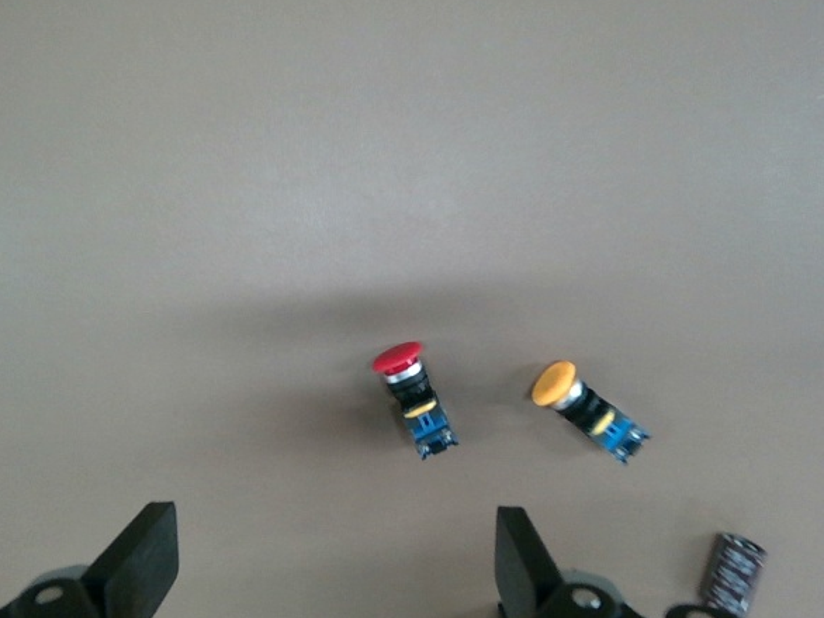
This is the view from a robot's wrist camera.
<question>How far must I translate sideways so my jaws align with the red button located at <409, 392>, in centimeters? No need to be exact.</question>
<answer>right 4</answer>
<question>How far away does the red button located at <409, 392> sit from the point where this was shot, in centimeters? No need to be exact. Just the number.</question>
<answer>39</answer>
